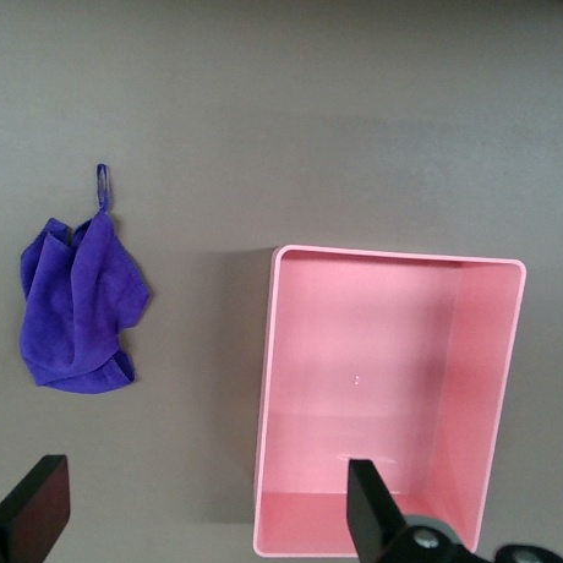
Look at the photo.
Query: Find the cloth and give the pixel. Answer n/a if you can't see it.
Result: (x=80, y=310)
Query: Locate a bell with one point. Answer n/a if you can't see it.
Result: n/a
